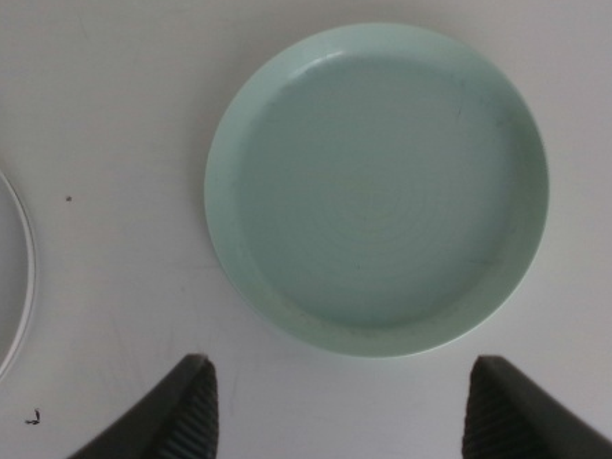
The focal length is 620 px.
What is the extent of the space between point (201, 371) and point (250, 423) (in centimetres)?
24.8

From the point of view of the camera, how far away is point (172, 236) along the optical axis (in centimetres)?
36.4

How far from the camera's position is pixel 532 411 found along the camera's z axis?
0.094m

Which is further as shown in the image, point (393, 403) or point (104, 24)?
point (104, 24)

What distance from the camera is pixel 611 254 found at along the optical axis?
0.332 m

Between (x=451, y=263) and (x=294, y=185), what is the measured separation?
3.86 inches

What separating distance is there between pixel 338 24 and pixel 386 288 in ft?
0.528

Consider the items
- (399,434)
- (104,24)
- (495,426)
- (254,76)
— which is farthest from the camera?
(104,24)

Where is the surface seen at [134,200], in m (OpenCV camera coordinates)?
(-0.102, -0.017, 0.372)

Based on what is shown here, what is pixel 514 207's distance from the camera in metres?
0.339

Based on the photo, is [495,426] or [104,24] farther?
[104,24]

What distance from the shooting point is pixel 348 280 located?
34.5 centimetres

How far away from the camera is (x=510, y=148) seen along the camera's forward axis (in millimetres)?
345

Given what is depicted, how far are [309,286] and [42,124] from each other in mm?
198

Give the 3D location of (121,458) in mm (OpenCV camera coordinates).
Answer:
(-23, 29, 78)

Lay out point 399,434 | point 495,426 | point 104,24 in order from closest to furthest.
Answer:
point 495,426 → point 399,434 → point 104,24

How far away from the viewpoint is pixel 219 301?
353 millimetres

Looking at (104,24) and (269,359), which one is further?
(104,24)

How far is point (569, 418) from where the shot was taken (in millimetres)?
92

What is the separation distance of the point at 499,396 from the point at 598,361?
0.258 meters

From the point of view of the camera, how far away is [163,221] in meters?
0.367

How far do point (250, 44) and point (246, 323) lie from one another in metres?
0.168

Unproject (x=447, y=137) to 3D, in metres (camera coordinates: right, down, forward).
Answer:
(0.080, -0.052, 0.352)
